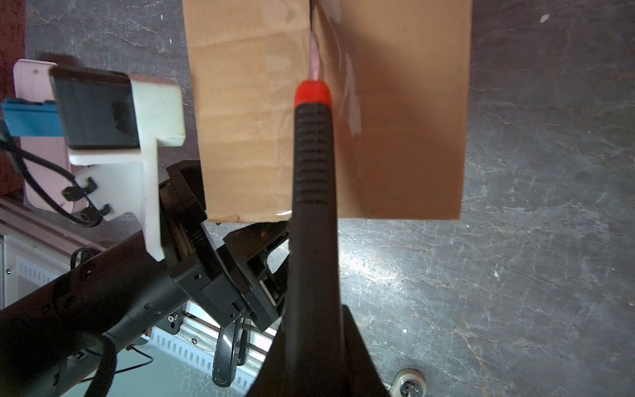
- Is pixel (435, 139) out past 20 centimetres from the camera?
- nope
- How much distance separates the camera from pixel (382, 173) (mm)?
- 100 millimetres from the camera.
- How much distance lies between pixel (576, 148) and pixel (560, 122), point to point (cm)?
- It's about 3.0 centimetres.
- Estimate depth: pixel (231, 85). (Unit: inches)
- Depth: 4.4 inches.
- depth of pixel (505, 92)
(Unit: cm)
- Maybe 22.7 centimetres.
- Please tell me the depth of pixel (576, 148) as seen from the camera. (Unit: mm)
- Estimated at 222 millimetres.
